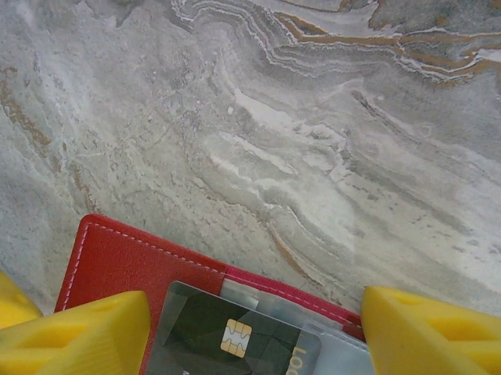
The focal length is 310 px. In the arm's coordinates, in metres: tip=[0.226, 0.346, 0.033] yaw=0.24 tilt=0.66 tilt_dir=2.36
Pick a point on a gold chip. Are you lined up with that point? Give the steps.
Gold chip: at (226, 336)
Spot straight below the gripper: (266, 295)
Offset right in the picture ~ -0.012 m
Offset up in the picture ~ -0.012 m
Picture right, in the arm's axes = (cos(yaw), sin(yaw)) = (cos(0.24), sin(0.24)) = (0.971, 0.238)
Picture up, in the arm's axes = (-sin(yaw), cos(yaw)) = (-0.238, 0.971)
Move = offset right * picture right + offset up * picture up = -0.012 * (0.971, 0.238) + (-0.012) * (-0.238, 0.971) = (-0.009, -0.015) m
Target = tip + move = (0.226, 0.346) + (-0.009, -0.015) = (0.217, 0.331) m
Distance to move = sqrt((-0.009)**2 + (-0.015)**2) = 0.017 m
Lined up (within 0.02 m)? 0.017 < 0.02, so yes
